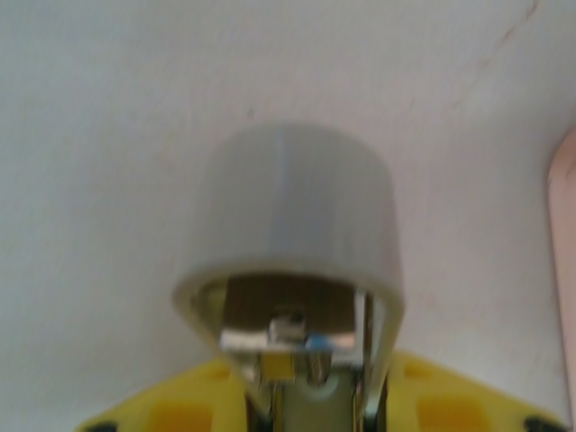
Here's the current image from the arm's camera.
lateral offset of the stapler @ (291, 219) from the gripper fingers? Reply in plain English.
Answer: Roughly 4 millimeters left for the stapler @ (291, 219).
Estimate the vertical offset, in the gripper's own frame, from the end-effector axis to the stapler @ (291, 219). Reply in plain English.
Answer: That's 51 millimeters up, gripper frame.
